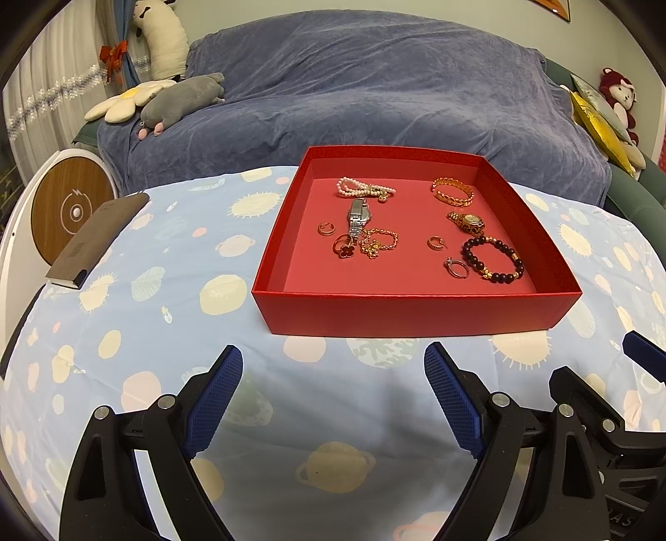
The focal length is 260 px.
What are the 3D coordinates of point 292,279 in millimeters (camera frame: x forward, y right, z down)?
(216, -36, 0)

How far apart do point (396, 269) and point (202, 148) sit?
83.3 centimetres

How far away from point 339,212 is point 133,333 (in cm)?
24.7

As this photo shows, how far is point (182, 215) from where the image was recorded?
302mm

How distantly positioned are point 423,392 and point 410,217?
7.37 inches

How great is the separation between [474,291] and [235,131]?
0.824 m

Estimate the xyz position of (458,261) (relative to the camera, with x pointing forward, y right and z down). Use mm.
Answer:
(219, 115, -16)

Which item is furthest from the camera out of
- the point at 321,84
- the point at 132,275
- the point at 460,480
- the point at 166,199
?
the point at 321,84

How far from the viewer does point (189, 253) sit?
0.247 m

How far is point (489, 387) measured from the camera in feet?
0.474

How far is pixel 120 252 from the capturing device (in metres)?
0.263

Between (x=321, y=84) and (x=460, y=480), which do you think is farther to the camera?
(x=321, y=84)

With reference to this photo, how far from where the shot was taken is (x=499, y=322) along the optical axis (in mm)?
157

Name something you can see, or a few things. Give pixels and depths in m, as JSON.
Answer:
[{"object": "red box", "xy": [416, 314], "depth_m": 0.152}]

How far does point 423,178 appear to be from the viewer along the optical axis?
31.9 centimetres

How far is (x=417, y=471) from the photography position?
0.376ft

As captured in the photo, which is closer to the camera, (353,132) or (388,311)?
(388,311)

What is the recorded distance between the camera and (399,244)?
24.1 centimetres
